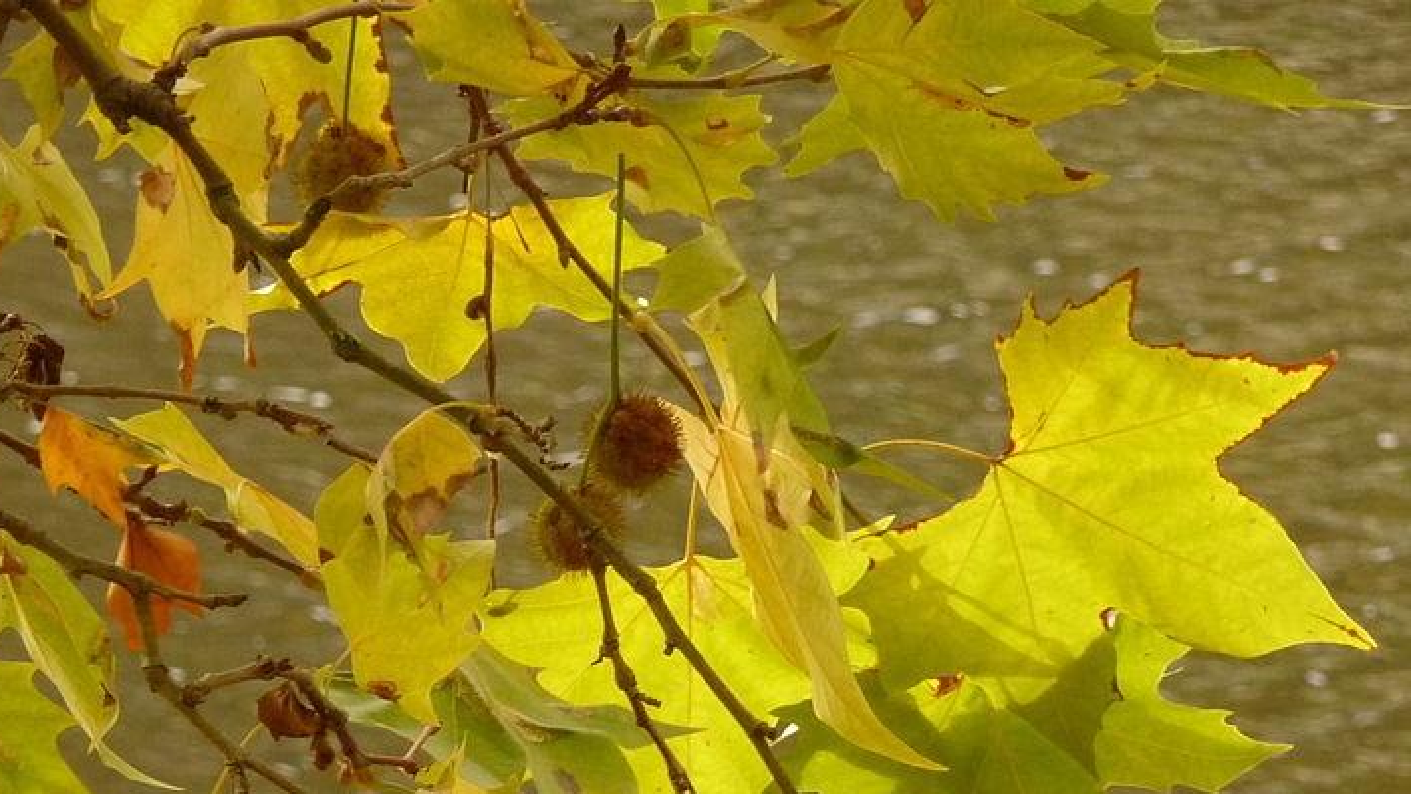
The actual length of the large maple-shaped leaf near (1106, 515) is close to 16.1 cm.
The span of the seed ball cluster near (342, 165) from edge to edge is 2.8 cm.
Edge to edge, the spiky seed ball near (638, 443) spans 2.9 cm.
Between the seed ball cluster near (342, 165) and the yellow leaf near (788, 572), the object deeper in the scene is the seed ball cluster.
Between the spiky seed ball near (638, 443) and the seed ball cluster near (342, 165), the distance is 17.9 cm.
